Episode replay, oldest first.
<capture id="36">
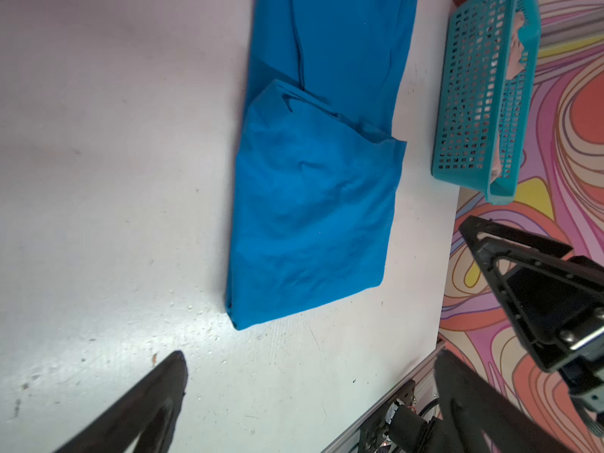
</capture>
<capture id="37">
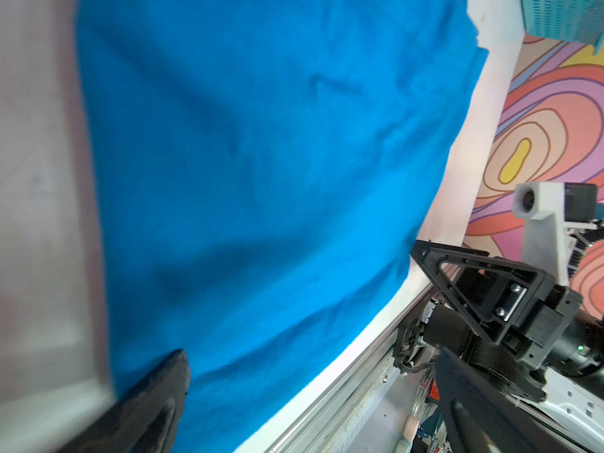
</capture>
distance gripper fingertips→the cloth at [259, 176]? About 68 mm
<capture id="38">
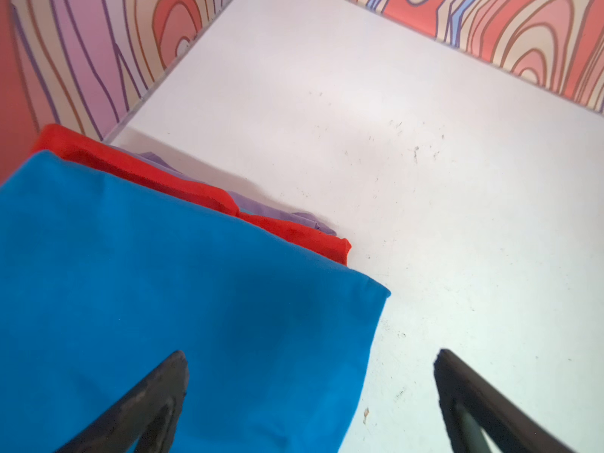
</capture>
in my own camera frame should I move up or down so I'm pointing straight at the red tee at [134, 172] Up
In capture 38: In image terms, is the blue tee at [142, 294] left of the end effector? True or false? True
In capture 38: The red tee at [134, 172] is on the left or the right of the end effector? Left
